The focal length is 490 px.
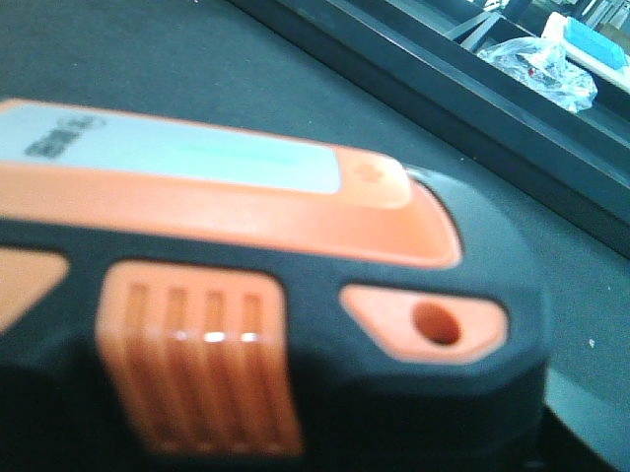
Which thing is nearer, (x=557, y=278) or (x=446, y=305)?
(x=446, y=305)

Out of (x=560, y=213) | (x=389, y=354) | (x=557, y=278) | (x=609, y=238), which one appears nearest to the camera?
(x=389, y=354)

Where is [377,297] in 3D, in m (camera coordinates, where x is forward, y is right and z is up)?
(0.069, 0.009, -0.009)

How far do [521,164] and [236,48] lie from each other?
1.360 ft

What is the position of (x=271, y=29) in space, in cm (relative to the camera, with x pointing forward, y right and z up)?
(72.8, -6.4, 31.0)

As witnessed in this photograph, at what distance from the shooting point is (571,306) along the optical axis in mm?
515

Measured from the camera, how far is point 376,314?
0.065m

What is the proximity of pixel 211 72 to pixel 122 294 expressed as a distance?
0.605 metres

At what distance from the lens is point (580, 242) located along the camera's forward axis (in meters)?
0.589

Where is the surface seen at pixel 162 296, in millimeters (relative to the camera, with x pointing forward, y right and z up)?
(63, -19, -8)

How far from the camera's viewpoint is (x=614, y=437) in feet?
0.228

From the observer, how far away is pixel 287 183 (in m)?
0.079

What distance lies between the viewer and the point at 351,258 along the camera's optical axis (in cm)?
7.1

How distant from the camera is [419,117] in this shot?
0.686 metres

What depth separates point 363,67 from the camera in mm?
681

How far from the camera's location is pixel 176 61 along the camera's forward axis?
2.002ft

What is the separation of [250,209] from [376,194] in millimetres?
20

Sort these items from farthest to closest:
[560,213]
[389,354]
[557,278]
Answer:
[560,213] > [557,278] > [389,354]

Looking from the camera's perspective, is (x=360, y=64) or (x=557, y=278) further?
(x=360, y=64)

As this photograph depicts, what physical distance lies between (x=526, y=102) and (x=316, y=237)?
814mm

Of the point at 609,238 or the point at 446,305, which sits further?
the point at 609,238

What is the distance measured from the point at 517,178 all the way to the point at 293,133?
12.23 inches
